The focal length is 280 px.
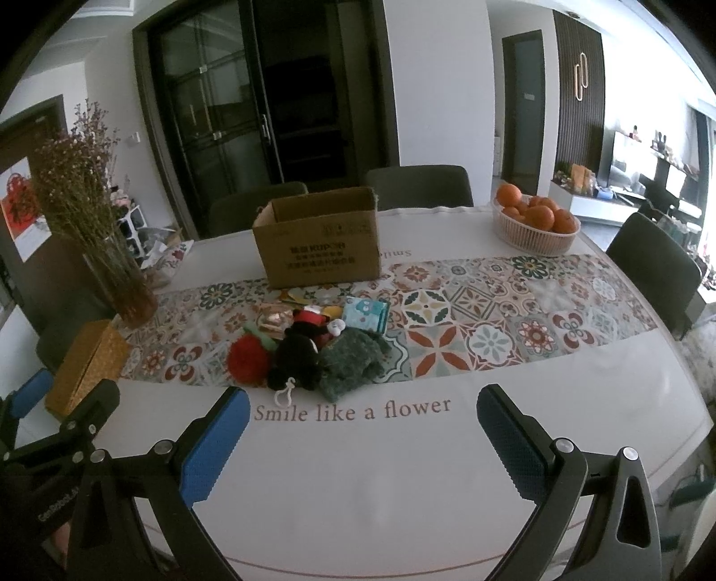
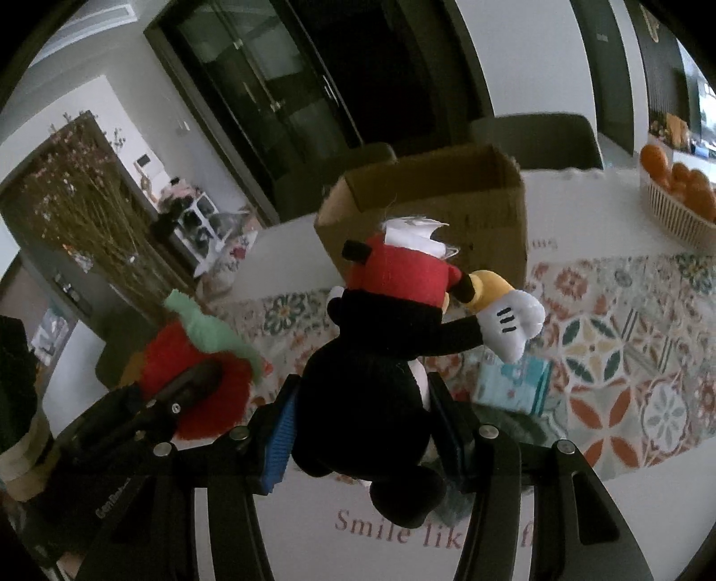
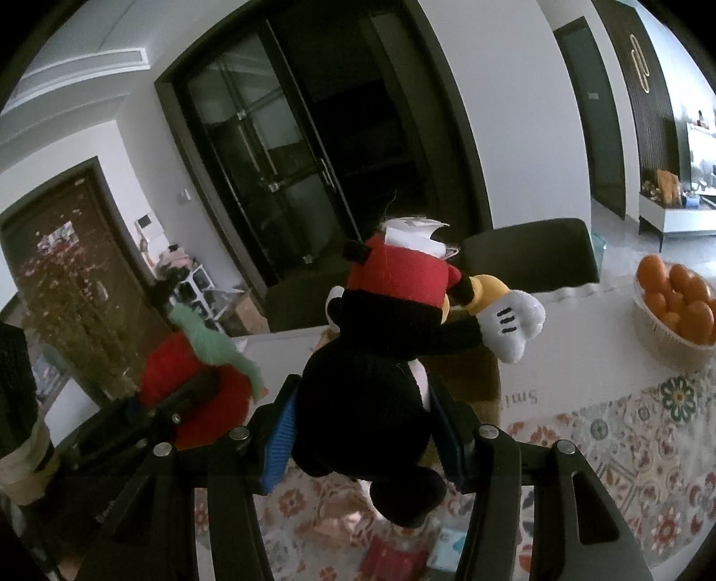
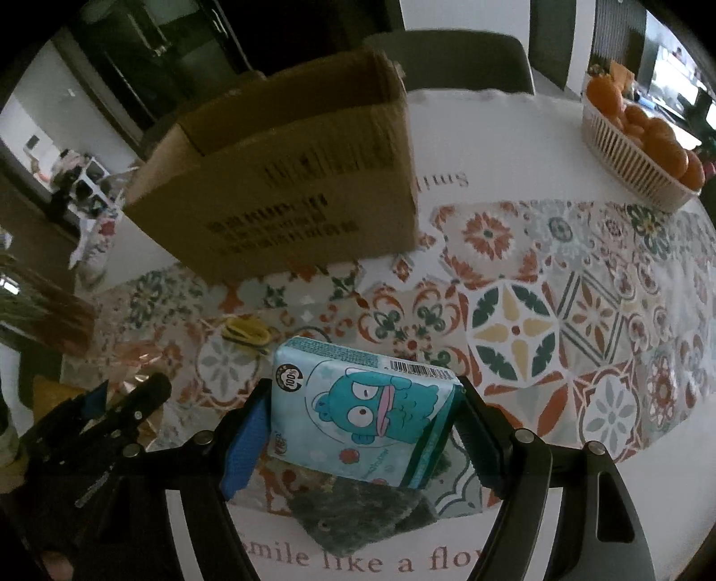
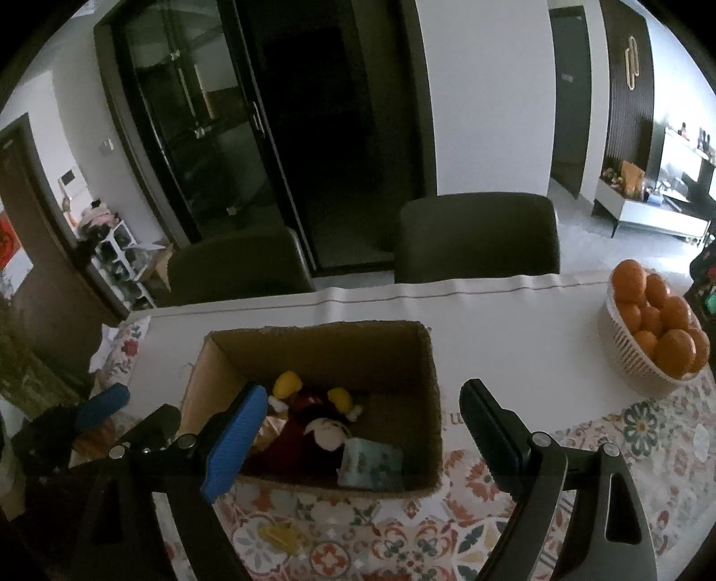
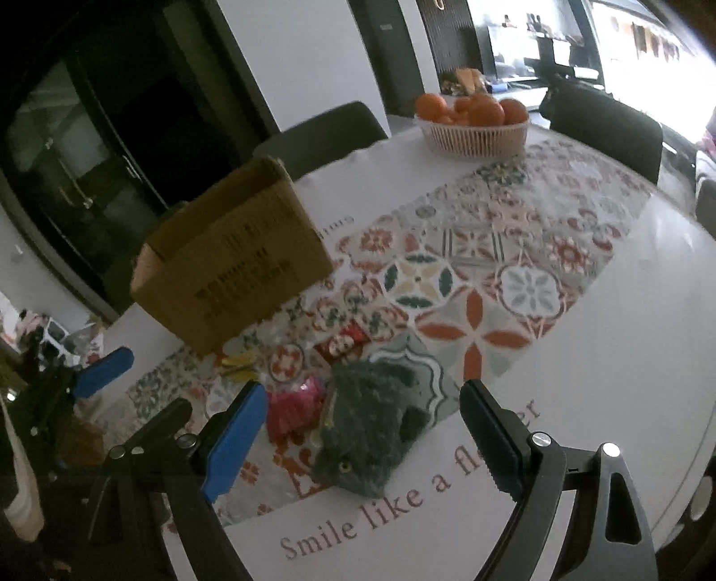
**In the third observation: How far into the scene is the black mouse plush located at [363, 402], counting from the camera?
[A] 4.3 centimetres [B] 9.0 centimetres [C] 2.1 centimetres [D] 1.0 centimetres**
B

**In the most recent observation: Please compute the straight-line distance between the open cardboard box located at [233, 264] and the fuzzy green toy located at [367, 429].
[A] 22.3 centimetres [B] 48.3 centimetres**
A

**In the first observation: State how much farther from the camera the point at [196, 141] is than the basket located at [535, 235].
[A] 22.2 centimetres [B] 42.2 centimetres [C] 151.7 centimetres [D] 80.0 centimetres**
D

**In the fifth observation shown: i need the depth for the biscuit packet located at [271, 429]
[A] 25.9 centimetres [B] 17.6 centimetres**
A

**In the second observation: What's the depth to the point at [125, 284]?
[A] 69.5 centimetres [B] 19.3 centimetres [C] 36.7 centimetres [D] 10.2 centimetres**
C

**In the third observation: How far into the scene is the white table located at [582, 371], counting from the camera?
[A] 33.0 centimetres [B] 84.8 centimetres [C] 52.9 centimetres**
A

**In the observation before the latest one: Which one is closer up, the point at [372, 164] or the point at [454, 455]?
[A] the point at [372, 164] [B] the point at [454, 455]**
B

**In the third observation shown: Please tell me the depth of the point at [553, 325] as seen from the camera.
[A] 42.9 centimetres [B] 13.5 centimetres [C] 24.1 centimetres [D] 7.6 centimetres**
A

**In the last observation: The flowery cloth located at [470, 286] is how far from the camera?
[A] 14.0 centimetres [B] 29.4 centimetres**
B

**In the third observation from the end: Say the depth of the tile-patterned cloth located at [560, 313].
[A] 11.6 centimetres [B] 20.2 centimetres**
B

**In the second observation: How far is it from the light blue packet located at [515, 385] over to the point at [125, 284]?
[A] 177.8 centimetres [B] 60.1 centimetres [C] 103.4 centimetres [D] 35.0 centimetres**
B

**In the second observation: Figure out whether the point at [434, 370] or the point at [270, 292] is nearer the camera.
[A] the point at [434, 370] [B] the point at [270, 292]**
A

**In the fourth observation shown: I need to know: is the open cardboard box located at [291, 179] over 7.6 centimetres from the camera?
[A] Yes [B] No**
A

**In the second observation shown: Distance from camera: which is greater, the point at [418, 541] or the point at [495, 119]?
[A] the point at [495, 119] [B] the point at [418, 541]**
A

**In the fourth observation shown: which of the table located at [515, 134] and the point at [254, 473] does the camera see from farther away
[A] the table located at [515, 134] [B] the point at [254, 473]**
A

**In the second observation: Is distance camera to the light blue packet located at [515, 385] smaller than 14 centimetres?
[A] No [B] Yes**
A

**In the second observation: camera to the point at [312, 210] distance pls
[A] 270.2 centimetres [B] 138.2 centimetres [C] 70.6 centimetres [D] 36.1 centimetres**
C

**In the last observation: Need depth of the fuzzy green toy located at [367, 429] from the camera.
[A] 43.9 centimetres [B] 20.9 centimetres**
B

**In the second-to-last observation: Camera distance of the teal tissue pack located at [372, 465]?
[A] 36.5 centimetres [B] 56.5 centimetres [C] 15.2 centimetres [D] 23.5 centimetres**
D

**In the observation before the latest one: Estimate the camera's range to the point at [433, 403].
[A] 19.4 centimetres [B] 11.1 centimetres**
A

